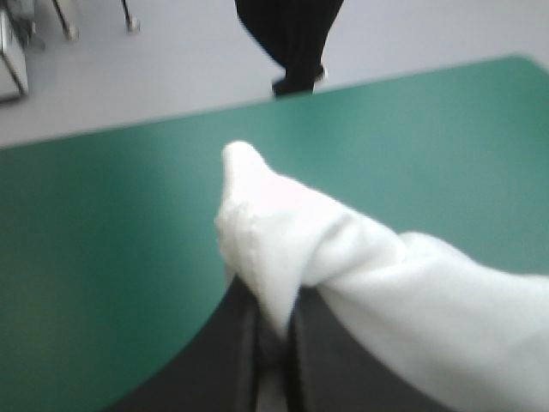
**Say whether point x=538, y=233 sits closer to the lens than point x=329, y=130 does. Answer yes or no.**
Yes.

